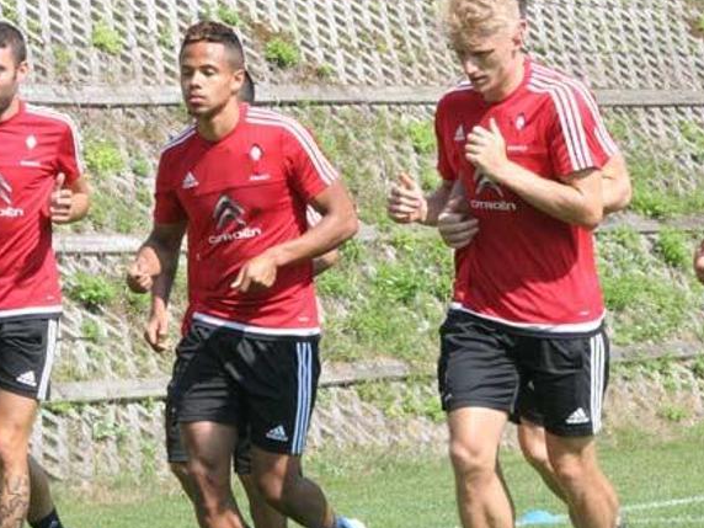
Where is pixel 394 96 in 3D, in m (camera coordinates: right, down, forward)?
(0.40, -1.56, 20.80)

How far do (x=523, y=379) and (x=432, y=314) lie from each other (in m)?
9.73

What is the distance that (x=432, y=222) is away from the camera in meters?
9.36

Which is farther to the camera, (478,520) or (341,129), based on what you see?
(341,129)

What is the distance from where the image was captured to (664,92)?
76.0ft

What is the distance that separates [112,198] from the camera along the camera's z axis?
59.4 feet

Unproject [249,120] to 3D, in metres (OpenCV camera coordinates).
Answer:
(-0.45, -0.63, 9.80)

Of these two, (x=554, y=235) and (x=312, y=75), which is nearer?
(x=554, y=235)

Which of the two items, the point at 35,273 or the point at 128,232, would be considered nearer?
the point at 35,273

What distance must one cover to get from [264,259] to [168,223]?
858 millimetres

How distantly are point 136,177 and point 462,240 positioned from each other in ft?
31.2

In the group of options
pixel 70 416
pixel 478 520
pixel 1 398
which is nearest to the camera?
pixel 478 520

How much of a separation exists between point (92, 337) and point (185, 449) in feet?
24.4

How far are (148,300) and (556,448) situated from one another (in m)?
8.47

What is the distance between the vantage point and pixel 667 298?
68.6 ft

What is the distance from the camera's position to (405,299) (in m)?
19.1

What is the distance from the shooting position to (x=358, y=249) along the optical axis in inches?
752

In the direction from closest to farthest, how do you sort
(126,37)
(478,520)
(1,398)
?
(478,520) < (1,398) < (126,37)

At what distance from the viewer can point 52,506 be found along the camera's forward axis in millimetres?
11335

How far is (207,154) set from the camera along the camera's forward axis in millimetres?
9761

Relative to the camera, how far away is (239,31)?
20.5 meters

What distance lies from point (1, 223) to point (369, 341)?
25.8 feet

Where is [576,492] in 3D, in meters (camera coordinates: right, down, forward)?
(0.95, 0.97, 9.41)
